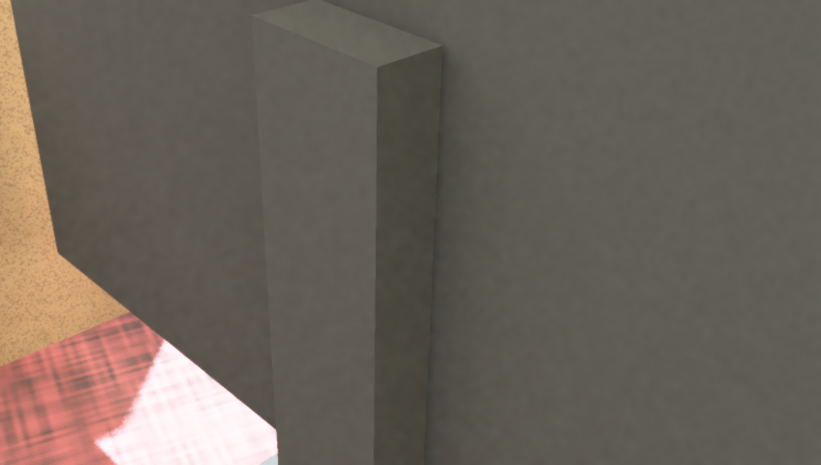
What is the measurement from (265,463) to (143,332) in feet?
0.505

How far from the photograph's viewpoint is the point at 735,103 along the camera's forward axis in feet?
0.714

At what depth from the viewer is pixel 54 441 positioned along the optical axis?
1.749 feet

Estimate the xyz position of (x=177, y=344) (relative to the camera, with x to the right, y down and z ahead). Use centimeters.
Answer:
(-11.4, 5.5, 48.1)

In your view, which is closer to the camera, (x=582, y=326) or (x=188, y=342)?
(x=582, y=326)

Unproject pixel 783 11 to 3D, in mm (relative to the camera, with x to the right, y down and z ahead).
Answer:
(77, -46, 202)

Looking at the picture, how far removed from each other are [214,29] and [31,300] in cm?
29.4

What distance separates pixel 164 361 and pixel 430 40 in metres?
0.374

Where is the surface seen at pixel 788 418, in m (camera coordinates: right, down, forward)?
(0.091, 0.045, 0.237)

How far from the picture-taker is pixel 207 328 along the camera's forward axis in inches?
17.75

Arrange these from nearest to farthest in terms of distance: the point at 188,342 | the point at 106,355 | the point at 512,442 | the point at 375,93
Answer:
the point at 375,93, the point at 512,442, the point at 188,342, the point at 106,355

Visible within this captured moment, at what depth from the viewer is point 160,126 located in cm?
41.5

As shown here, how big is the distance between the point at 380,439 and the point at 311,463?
0.048m

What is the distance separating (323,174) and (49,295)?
356 mm

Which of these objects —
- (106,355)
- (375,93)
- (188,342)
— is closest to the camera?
(375,93)

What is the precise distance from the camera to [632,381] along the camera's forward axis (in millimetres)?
270

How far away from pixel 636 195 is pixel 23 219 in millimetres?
417

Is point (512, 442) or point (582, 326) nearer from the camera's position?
point (582, 326)

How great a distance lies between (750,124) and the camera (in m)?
0.217

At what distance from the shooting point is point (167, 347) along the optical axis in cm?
60.6

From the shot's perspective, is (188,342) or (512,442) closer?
(512,442)

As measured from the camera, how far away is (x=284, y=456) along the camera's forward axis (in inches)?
14.97

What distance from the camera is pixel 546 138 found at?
0.857 feet
